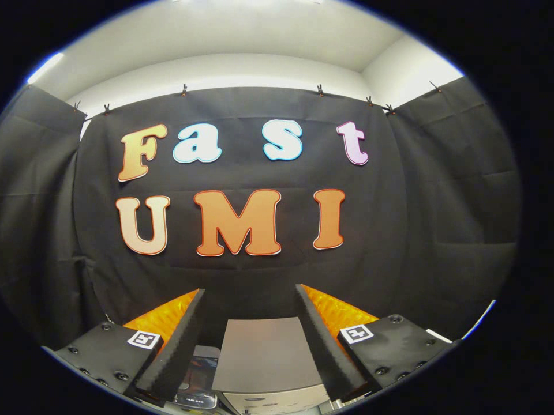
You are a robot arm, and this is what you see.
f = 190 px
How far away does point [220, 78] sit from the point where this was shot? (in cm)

That's 81.7 centimeters.

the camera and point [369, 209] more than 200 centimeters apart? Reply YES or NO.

NO.

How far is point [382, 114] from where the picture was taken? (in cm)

Somewhere near 96.0 centimeters.

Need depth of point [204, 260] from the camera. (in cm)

Estimated at 74.4 centimeters.

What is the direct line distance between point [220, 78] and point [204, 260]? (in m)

Close to 1.180 meters.

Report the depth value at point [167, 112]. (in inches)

About 29.4 inches.

